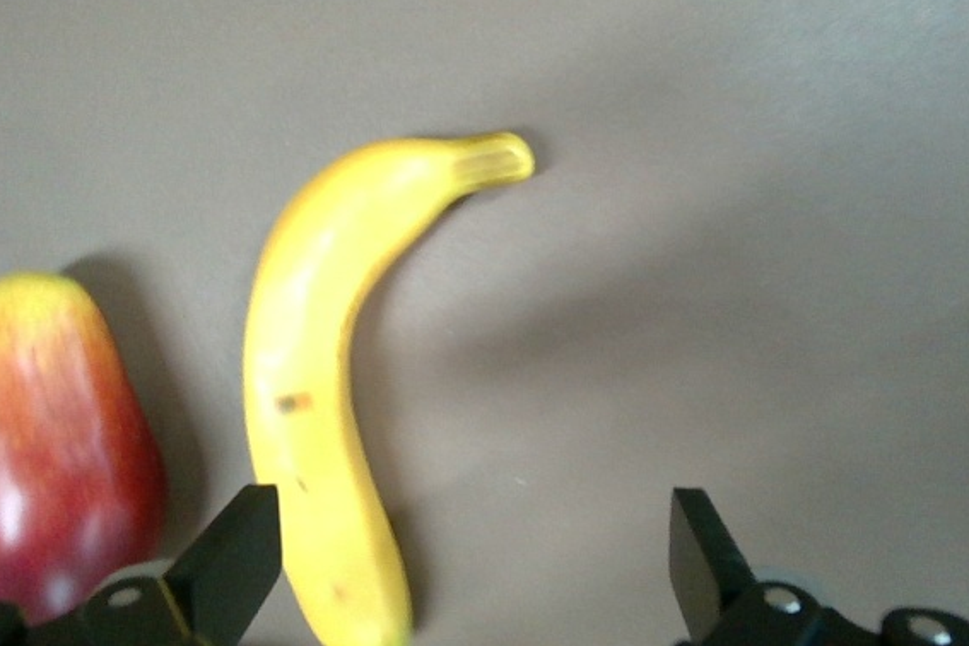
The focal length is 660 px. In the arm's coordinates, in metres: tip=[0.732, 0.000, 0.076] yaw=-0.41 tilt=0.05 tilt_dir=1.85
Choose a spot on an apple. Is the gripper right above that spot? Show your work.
Apple: pixel (64, 474)
Going straight down, the gripper lands at: (496, 430)
Gap right in the picture ≈ -0.131 m
Gap up in the picture ≈ 0.001 m
Picture right, in the arm's axes = (cos(yaw), sin(yaw)) = (cos(-0.41), sin(-0.41)) = (0.917, -0.399)
Picture up, in the arm's axes = (-sin(yaw), cos(yaw)) = (0.399, 0.917)
Move = gap right × picture right + gap up × picture up = -0.131 × (0.917, -0.399) + 0.001 × (0.399, 0.917) = (-0.120, 0.053) m
Target = tip + move = (0.732, 0.000) + (-0.120, 0.053) = (0.612, 0.053) m
Length of the move = √((-0.120)² + 0.053²) = 0.131 m
Lined up (within 0.02 m)? 0.131 ≥ 0.02, so no
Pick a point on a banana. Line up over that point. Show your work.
Banana: pixel (364, 209)
Going straight down, the gripper lands at: (496, 430)
Gap right in the picture ≈ -0.037 m
Gap up in the picture ≈ 0.081 m
Picture right, in the arm's axes = (cos(yaw), sin(yaw)) = (cos(-0.41), sin(-0.41)) = (0.917, -0.399)
Picture up, in the arm's axes = (-sin(yaw), cos(yaw)) = (0.399, 0.917)
Move = gap right × picture right + gap up × picture up = -0.037 × (0.917, -0.399) + 0.081 × (0.399, 0.917) = (-0.002, 0.089) m
Target = tip + move = (0.732, 0.000) + (-0.002, 0.089) = (0.730, 0.089) m
Length of the move = √((-0.002)² + 0.089²) = 0.089 m
Lined up to begin with (within 0.02 m)? 0.089 ≥ 0.02, so no
